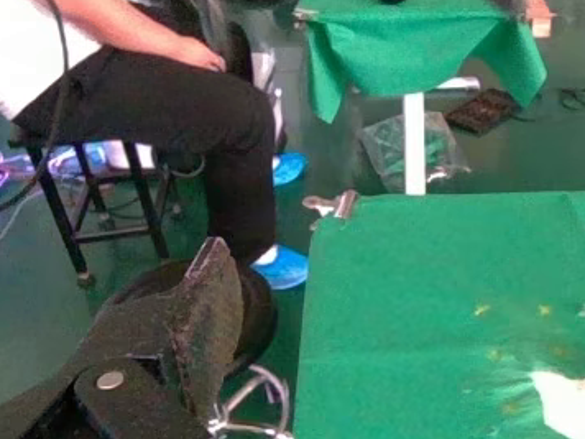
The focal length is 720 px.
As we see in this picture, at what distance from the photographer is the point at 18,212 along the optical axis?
2.394 metres

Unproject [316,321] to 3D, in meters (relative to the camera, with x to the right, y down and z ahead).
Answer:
(0.028, 0.109, 0.776)

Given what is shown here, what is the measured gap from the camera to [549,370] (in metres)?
0.664

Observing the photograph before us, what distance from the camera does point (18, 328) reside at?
192.4 cm

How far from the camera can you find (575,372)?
25.91 inches

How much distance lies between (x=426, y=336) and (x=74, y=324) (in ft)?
4.452

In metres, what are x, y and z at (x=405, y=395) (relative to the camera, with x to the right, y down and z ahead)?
(0.107, 0.166, 0.671)

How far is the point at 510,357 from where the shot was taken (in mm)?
689

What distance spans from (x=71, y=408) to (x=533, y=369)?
633 millimetres

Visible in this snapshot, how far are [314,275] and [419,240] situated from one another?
0.454 feet

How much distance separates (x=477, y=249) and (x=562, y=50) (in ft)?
7.378

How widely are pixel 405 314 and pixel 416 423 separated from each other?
5.93 inches

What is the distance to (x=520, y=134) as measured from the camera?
227.8cm

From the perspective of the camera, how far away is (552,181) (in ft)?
6.675

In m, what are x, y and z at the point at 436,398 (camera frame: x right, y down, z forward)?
(0.135, 0.168, 0.660)

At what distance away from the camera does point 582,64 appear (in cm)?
264.9

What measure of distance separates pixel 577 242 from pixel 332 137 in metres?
1.688

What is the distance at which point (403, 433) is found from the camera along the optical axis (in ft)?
2.074
